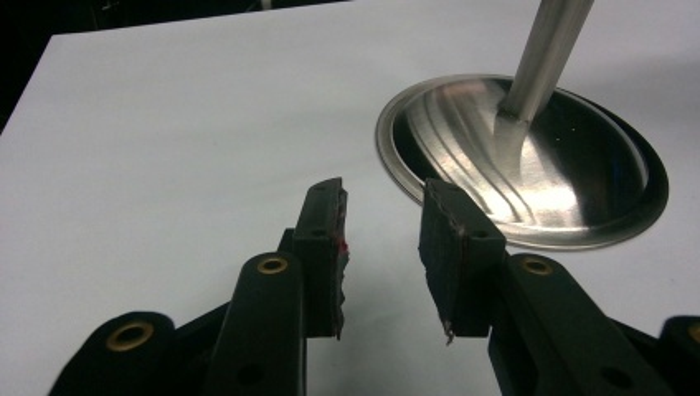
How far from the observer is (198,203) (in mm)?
167

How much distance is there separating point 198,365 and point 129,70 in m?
0.270

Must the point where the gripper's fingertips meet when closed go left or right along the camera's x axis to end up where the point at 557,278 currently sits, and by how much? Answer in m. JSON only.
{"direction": "right", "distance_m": 0.027}

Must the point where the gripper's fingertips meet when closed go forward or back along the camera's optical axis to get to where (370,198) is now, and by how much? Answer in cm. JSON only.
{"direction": "forward", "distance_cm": 5.7}

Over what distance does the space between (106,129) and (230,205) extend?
0.106 m

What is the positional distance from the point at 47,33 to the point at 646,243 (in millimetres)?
1485

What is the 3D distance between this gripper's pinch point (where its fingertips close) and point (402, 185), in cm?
6.2

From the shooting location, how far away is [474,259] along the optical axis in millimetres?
70

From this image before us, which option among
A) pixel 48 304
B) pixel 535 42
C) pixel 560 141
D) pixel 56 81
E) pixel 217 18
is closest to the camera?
pixel 48 304

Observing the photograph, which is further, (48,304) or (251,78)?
(251,78)

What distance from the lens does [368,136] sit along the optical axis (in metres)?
0.203

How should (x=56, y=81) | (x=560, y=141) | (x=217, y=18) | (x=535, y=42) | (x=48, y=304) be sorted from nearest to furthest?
(x=48, y=304), (x=535, y=42), (x=560, y=141), (x=56, y=81), (x=217, y=18)

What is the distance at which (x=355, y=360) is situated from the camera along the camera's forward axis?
118mm

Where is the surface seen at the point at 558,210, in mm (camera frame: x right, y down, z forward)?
(93, 5, 159)

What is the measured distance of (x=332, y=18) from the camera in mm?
327

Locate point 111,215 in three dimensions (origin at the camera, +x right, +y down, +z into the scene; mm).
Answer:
(-108, 8, 162)

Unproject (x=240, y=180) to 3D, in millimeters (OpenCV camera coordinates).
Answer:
(-55, -9, 178)

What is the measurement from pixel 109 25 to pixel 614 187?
1486 millimetres

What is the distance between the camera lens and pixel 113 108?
224 millimetres

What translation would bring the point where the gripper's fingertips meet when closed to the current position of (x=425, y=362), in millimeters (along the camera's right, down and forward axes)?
(15, 52, 6)

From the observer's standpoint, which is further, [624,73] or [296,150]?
[624,73]

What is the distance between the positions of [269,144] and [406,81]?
10.9 cm

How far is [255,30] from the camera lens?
1.011 ft

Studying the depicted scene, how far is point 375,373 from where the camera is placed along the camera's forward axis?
115mm

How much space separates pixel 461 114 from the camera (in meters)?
0.206

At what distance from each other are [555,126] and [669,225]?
0.236ft
